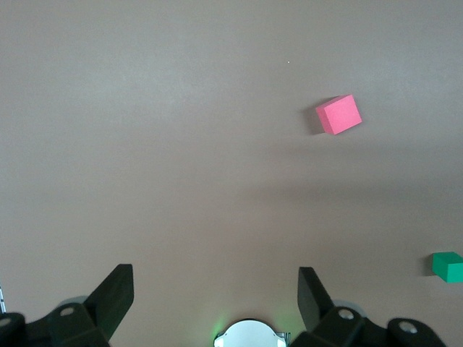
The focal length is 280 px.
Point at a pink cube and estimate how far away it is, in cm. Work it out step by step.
Pixel: (338, 113)
Edge pixels: (332, 99), (345, 129)
Apparent span = √((345 - 332)² + (129 - 99)²) = 33 px
Actual span ≈ 6.7 cm
Distance from the camera = focal length × actual span / apparent span = 280 × 6.7 / 33 = 56.8 cm
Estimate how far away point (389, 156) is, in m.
0.627
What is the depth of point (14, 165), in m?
0.648
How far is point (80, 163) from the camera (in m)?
0.643
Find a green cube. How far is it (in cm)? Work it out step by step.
Pixel: (447, 263)
Edge pixels: (447, 252), (447, 282)
Apparent span = 282 - 252 = 30 px
Actual span ≈ 7.0 cm
Distance from the camera = focal length × actual span / apparent span = 280 × 7.0 / 30 = 65.3 cm
